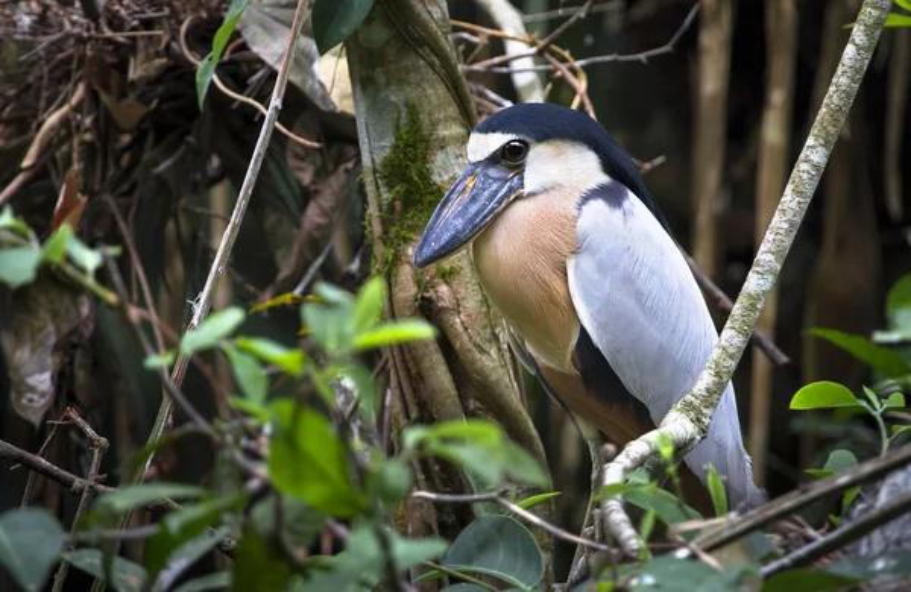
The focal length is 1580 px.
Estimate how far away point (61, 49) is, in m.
0.947
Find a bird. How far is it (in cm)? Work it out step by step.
Location: (586, 283)
Edge pixels: (483, 122), (735, 507)
Apparent size = √((735 - 483)² + (507 - 122)²) = 460 px
True size ≈ 26.0 cm
Distance from the camera = focal length · true size / apparent size = 1580 · 26.0 / 460 = 89.3 cm
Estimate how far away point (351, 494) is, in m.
0.511
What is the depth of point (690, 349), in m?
0.918
